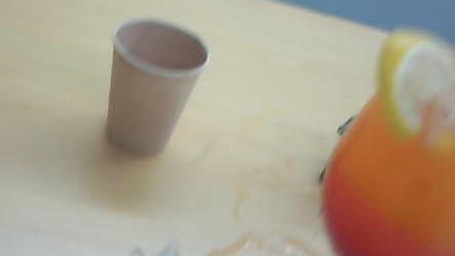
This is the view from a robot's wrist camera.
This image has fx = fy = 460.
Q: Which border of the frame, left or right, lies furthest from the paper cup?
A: right
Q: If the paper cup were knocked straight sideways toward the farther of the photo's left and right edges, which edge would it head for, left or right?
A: right
